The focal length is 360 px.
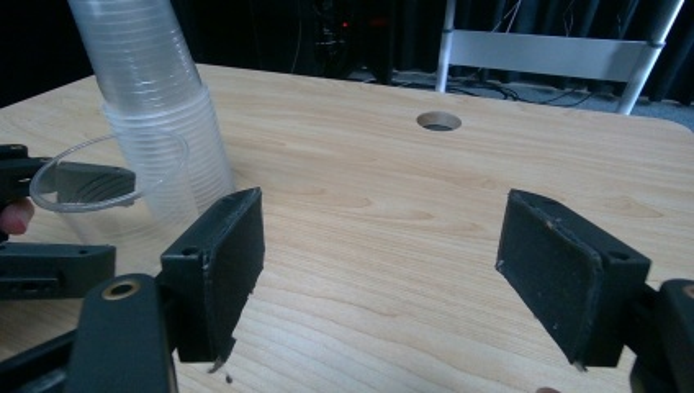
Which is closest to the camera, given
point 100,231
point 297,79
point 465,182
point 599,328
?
point 599,328

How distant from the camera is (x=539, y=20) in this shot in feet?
5.642

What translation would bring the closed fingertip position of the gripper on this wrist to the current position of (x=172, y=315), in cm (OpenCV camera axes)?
(-4.4, 1.7, -4.1)

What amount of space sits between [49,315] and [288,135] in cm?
25.2

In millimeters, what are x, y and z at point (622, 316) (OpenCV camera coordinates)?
(48, 21, 61)

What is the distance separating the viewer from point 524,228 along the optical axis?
7.5 cm

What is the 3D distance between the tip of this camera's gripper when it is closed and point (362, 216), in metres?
0.168

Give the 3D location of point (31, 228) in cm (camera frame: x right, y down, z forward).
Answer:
(-24.8, 2.6, 27.9)

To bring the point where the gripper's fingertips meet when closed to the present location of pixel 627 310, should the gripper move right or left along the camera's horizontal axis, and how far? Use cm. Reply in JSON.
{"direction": "right", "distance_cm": 3.9}

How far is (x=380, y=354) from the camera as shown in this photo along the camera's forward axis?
0.191m

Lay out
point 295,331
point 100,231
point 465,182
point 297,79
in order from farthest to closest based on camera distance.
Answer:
point 297,79, point 465,182, point 295,331, point 100,231

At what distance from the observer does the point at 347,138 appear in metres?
0.381

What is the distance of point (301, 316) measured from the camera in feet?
0.690

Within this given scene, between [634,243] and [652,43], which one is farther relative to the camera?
[652,43]

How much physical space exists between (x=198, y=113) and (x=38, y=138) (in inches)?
11.59

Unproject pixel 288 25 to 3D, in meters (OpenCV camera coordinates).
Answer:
(-0.243, -0.720, 1.496)

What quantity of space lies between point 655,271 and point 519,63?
5.038 ft

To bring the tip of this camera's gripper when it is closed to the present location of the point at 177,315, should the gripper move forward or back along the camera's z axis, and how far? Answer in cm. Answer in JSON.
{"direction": "back", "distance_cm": 3.9}

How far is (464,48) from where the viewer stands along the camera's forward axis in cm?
155.9

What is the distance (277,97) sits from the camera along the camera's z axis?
47.6cm

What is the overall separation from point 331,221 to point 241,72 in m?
0.388

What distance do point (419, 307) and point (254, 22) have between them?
1565 millimetres

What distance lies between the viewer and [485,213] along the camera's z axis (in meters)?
0.278

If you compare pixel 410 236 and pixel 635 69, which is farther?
pixel 635 69

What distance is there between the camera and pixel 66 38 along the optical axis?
1005 millimetres

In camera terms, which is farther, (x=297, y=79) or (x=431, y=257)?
(x=297, y=79)

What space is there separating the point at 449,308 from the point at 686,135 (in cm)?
35.2
